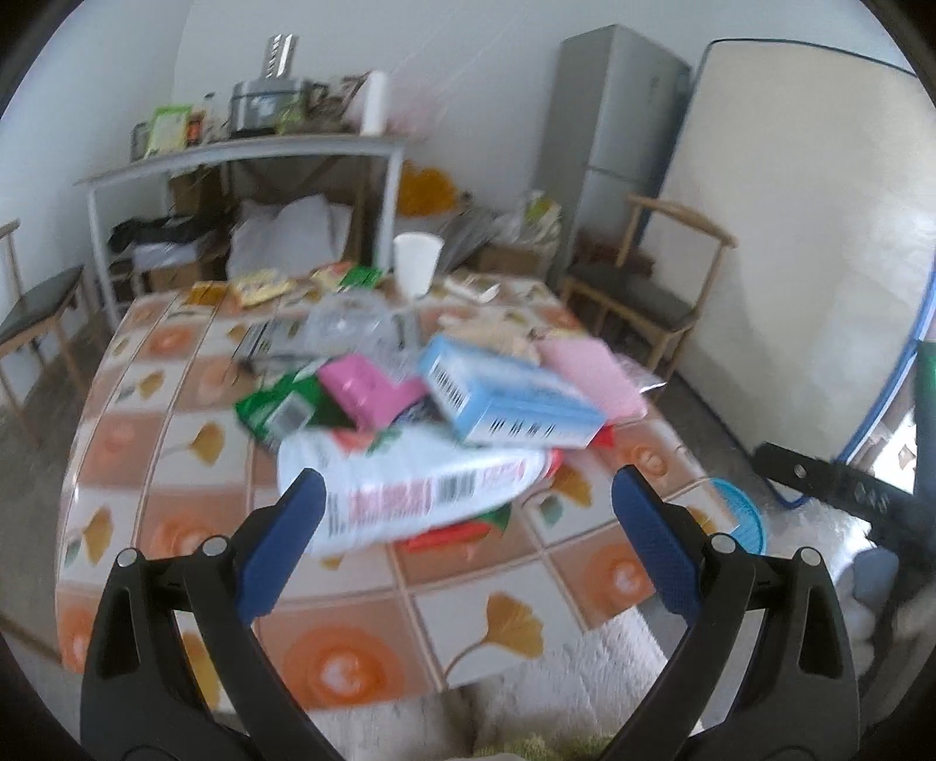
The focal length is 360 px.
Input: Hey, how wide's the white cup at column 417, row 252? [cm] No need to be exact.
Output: 6 cm
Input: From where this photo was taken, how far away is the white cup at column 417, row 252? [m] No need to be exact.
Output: 0.50 m
